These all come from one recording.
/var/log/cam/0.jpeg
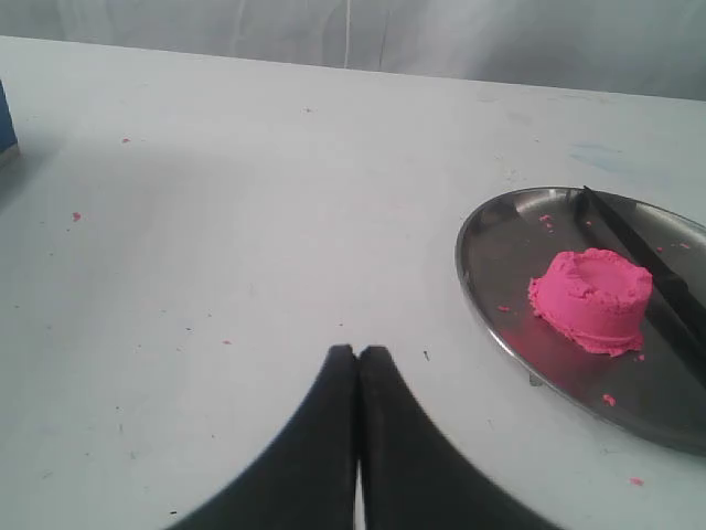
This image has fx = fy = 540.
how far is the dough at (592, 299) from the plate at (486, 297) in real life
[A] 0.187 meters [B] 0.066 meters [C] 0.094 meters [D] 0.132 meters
B
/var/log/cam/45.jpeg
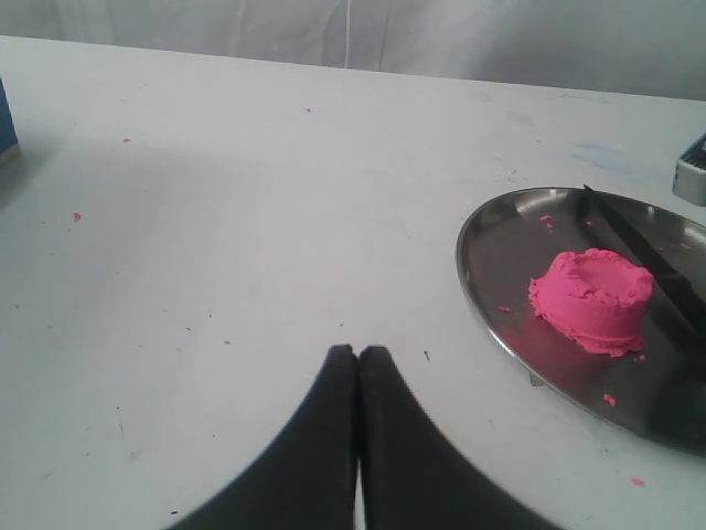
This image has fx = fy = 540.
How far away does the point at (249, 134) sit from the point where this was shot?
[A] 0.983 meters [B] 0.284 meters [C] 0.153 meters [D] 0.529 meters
D
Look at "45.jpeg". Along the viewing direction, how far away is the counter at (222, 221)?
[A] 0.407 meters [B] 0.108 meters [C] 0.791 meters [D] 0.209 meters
A
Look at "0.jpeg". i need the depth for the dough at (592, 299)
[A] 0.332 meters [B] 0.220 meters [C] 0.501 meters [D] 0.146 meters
A
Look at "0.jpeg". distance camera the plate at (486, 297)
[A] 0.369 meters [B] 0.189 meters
A
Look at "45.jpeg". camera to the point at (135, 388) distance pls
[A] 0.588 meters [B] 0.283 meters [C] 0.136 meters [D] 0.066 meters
B
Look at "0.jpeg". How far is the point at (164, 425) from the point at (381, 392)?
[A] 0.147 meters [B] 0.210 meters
B
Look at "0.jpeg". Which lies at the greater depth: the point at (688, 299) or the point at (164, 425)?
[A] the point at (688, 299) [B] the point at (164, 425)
A
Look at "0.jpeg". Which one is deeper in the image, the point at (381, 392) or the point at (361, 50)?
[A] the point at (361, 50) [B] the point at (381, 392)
A
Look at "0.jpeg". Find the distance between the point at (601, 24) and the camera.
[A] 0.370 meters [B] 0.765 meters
B
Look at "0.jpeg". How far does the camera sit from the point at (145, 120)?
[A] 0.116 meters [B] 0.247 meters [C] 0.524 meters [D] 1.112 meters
C
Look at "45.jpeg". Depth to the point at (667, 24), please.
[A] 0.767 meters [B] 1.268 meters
A
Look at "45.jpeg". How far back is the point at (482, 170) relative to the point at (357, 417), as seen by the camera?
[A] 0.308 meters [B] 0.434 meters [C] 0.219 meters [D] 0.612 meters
B
